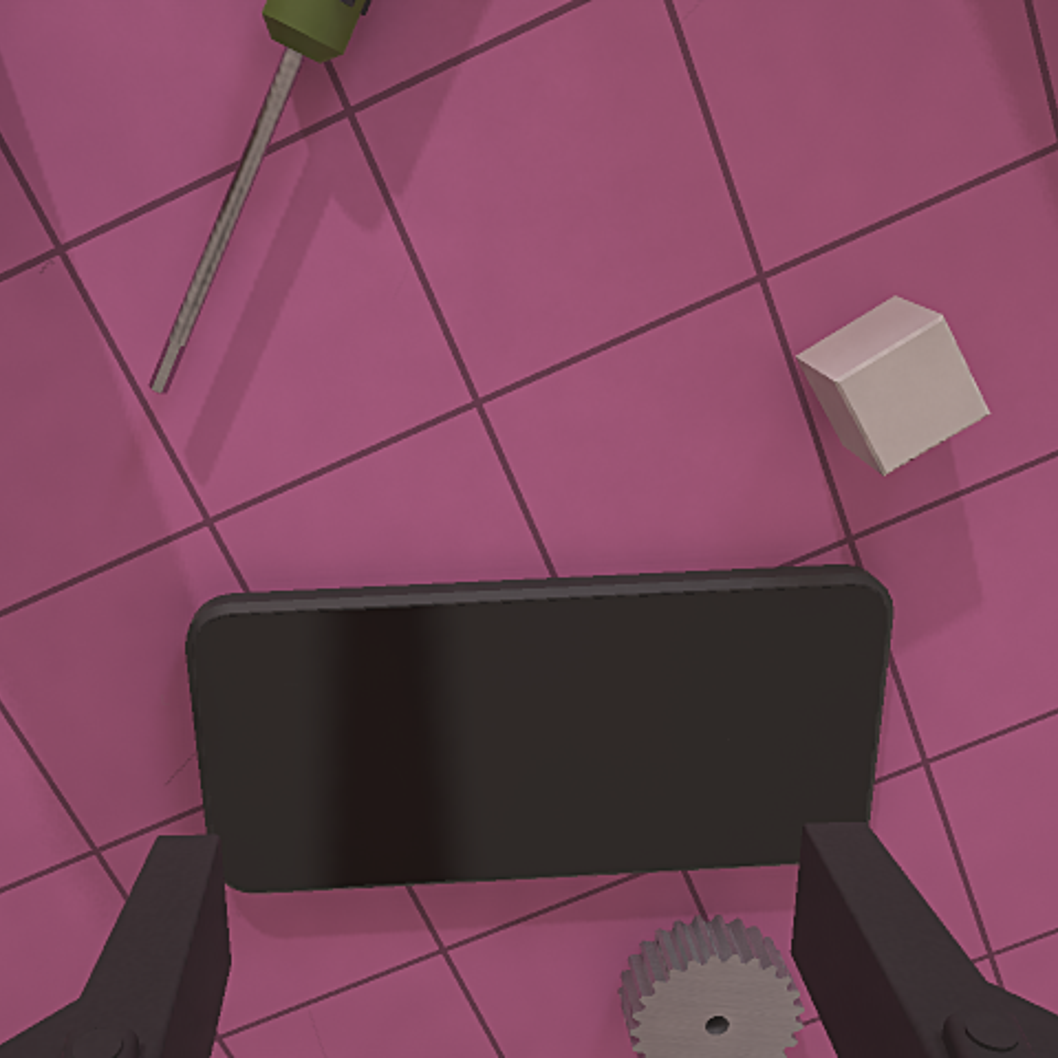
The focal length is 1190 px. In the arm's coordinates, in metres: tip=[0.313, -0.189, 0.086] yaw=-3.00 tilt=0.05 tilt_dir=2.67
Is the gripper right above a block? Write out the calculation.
Block: at (893, 384)
Where the gripper would land: (460, 611)
Gap right in the picture ≈ 0.076 m
Gap up in the picture ≈ 0.048 m
Picture right, in the arm's axes = (cos(yaw), sin(yaw)) = (cos(-3.00), sin(-3.00)) = (-0.990, -0.141)
Picture up, in the arm's axes = (-sin(yaw), cos(yaw)) = (0.141, -0.990)
Move = gap right × picture right + gap up × picture up = 0.076 × (-0.990, -0.141) + 0.048 × (0.141, -0.990) = (-0.068, -0.058) m
Target = tip + move = (0.313, -0.189) + (-0.068, -0.058) = (0.245, -0.247) m
Length of the move = √((-0.068)² + (-0.058)²) = 0.089 m
Lined up (within 0.02 m)? 0.089 ≥ 0.02, so no
